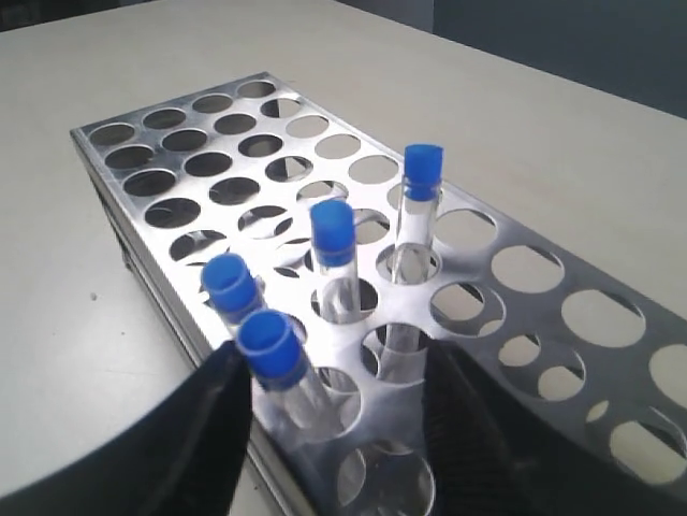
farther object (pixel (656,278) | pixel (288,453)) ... pixel (656,278)
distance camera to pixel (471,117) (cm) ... 44.4
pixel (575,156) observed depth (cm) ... 38.6
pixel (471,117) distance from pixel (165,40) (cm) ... 41.1
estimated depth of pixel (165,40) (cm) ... 65.3
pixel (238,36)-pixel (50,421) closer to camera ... pixel (50,421)
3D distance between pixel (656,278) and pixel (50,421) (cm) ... 30.2
